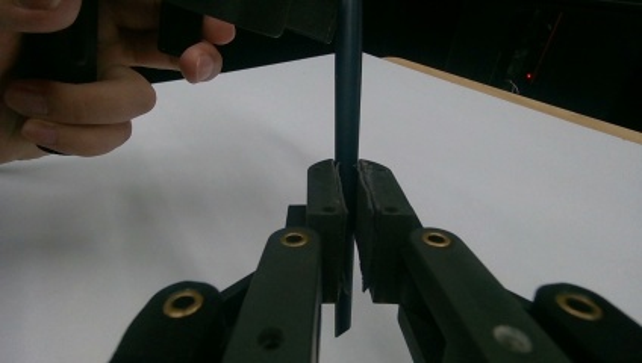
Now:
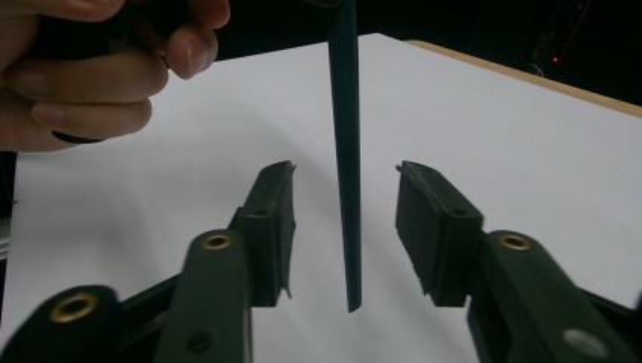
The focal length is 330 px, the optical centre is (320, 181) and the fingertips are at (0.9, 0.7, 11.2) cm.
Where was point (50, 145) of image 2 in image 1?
[24, 158]
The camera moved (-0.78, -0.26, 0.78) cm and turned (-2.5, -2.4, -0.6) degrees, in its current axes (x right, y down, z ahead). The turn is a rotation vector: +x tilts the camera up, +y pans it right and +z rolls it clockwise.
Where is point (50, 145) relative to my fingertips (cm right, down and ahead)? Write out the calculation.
Same point in image 1: (24, 158)
Lens distortion: small
Corrected for the turn = (24, 158) rotated by (2.5, 2.4, 0.6) degrees = (47, 142)
Parallax in x = 47 - 50 = -3 px, too small to triangulate
Estimated depth ≈ 15.8 cm
Right of the camera ≈ -13.1 cm
Down from the camera ≈ -1.7 cm
From the fingertips = (right, down, depth) - fingertips = (-13.1, -1.7, 15.8) - (0.9, 0.7, 11.2) = (-14.0, -2.4, 4.6) cm
Between the fingers? no
